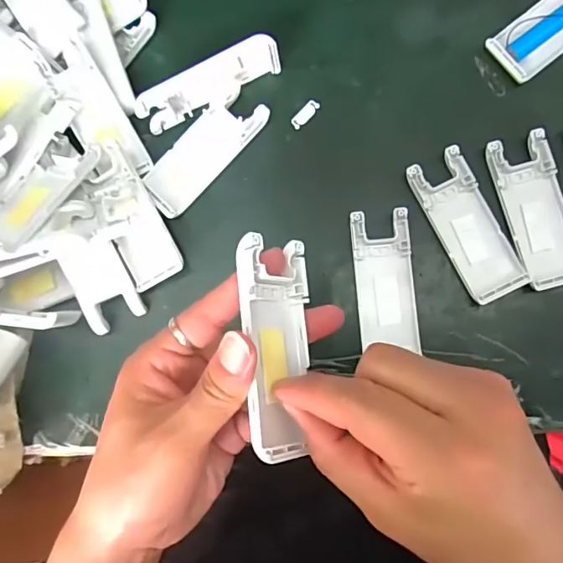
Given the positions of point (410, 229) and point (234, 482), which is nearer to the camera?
point (410, 229)

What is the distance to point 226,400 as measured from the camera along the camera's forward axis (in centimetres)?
21.7

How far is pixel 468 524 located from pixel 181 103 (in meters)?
0.318

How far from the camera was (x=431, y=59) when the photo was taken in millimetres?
354

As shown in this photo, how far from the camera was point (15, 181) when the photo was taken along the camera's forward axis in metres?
0.336

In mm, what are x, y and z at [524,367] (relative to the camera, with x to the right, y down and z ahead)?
(162, 57, 327)

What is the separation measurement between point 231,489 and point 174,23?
40.4cm

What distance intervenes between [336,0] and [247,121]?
0.382 feet

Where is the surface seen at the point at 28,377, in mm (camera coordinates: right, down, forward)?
(-185, 70, 358)

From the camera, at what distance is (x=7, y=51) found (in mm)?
342

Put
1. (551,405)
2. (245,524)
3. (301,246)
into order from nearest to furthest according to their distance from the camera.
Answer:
(301,246), (551,405), (245,524)

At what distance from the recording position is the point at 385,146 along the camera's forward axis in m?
0.346

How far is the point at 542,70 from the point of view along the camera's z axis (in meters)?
0.346

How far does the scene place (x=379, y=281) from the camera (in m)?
0.338

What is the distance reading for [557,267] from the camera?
1.072 feet

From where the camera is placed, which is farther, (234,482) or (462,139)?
(234,482)

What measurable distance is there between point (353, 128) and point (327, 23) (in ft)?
0.281

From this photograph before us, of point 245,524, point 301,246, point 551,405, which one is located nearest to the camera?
point 301,246

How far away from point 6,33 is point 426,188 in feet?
1.012

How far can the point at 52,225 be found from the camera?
0.319 meters

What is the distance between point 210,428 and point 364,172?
8.37 inches

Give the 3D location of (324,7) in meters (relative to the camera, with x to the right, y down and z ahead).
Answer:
(0.032, -0.204, 0.367)

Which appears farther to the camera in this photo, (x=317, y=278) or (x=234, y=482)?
(x=234, y=482)
